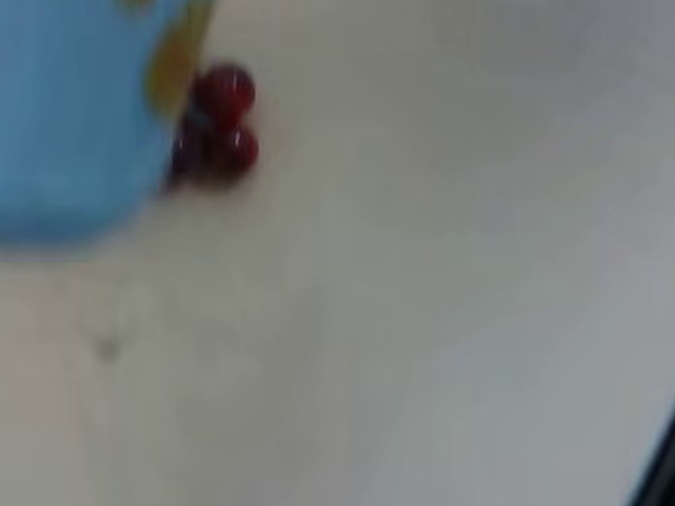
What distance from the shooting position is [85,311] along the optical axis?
37.7cm

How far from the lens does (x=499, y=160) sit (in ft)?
1.30

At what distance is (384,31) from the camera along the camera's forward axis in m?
0.41

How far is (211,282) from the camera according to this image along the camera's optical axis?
1.251 feet

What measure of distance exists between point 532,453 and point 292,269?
9.6cm

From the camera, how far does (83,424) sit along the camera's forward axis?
1.205 ft

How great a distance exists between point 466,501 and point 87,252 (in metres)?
0.15

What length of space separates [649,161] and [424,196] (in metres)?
0.08

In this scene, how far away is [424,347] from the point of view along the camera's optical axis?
379 millimetres

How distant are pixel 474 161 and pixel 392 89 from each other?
1.50 inches

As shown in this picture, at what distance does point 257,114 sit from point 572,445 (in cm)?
15.0

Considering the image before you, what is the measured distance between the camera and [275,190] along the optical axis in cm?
39.1

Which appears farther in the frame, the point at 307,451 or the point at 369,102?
the point at 369,102

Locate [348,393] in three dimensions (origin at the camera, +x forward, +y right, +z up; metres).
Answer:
(0.374, 0.003, -0.045)

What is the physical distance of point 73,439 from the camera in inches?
14.41

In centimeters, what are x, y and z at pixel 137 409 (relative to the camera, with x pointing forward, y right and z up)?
(36.9, -6.3, -4.9)

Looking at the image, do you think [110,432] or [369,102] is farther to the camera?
[369,102]

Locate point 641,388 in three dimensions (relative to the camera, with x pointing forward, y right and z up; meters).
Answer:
(0.378, 0.097, -0.043)

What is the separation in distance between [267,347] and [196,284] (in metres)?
0.03

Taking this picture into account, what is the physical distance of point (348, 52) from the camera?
1.331ft
